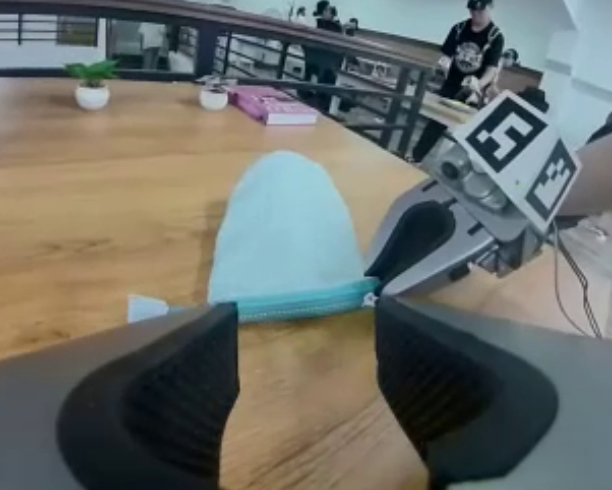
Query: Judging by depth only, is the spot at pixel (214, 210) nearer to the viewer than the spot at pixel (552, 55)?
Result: yes
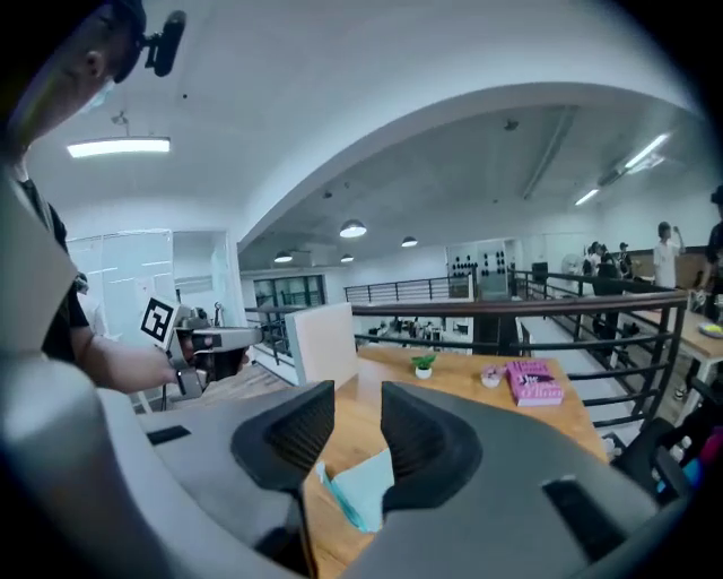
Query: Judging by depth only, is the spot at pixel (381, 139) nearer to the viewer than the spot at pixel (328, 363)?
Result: no
